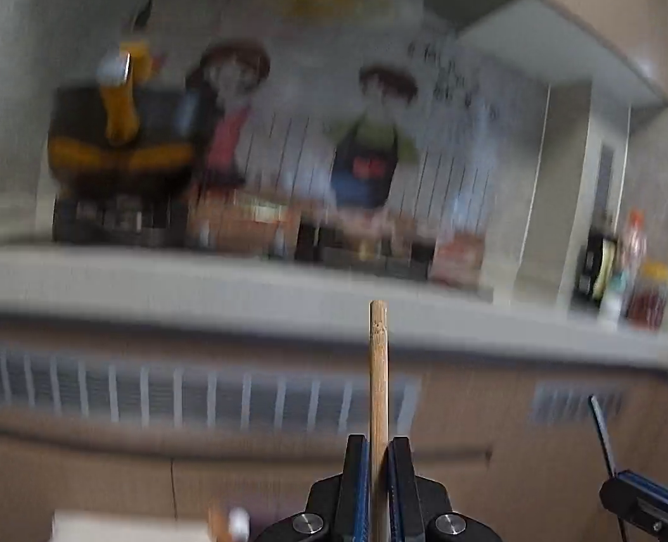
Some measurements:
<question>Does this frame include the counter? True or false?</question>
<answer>true</answer>
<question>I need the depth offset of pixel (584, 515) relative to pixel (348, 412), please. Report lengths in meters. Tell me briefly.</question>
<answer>0.181 meters farther.</answer>
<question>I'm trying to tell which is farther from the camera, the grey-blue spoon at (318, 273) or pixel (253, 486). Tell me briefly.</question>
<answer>No grey-blue spoon in view, so I can't say.</answer>
